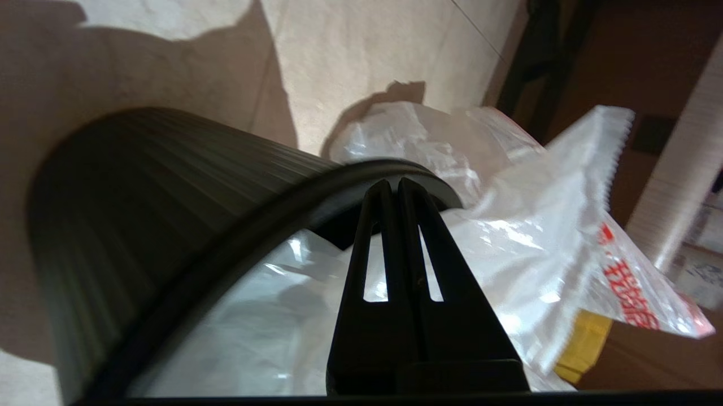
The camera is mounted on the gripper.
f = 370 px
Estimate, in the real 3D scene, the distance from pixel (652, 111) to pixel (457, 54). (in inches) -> 20.0
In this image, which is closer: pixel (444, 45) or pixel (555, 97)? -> pixel (444, 45)
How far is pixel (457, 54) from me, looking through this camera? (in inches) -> 24.8
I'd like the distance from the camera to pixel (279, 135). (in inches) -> 17.2
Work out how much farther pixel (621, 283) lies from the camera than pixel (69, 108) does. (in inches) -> 4.1
